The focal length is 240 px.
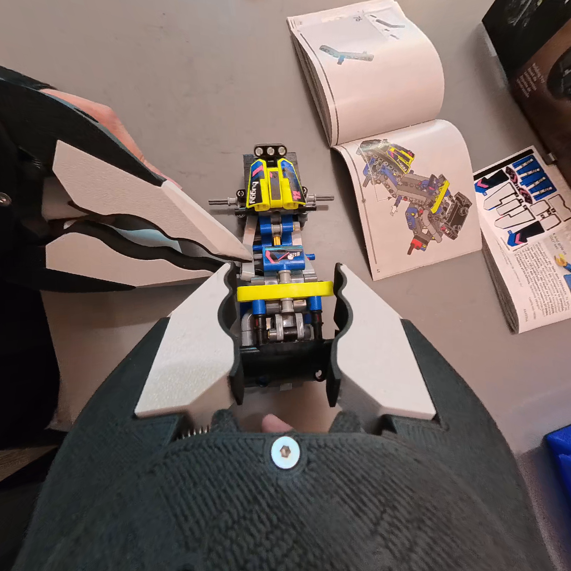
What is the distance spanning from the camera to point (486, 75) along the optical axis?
0.758 ft

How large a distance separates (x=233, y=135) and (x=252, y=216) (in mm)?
95

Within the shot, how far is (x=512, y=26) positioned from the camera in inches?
8.34

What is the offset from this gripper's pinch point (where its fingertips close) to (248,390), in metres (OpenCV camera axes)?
(-0.030, 0.099, 0.040)

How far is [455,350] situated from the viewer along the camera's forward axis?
7.99 inches

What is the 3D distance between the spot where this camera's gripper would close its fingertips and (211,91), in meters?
0.188

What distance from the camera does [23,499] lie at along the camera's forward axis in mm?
207

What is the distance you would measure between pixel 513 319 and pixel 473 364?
5.1 cm

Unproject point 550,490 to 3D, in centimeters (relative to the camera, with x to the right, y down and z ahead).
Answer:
(21.4, 16.6, 19.3)

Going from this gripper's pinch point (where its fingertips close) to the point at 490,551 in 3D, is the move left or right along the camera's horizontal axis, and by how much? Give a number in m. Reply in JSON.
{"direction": "right", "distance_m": 0.033}

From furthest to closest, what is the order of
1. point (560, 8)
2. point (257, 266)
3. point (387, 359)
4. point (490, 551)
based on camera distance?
point (560, 8) > point (257, 266) > point (387, 359) > point (490, 551)

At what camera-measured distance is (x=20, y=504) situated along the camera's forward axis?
0.205m

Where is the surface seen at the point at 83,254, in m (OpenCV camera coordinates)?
(-0.105, -0.016, 0.125)

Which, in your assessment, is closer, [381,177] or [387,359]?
[387,359]

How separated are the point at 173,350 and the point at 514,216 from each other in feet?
0.940

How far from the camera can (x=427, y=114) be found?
21.5 centimetres

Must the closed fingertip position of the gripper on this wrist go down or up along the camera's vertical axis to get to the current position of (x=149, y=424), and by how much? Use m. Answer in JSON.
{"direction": "down", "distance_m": 0.048}

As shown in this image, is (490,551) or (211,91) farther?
(211,91)

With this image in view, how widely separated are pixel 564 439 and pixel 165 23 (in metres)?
0.490

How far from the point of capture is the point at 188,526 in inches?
1.59

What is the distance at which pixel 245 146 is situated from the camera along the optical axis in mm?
215

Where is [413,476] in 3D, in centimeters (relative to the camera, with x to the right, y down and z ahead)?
(2.5, 3.7, 4.6)

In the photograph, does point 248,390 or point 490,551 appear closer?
point 490,551

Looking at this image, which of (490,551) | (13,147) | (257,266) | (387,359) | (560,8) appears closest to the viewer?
(490,551)

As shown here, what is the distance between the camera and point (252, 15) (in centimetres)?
22.8

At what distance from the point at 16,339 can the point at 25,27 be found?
279 millimetres

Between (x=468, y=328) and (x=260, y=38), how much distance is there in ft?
1.067
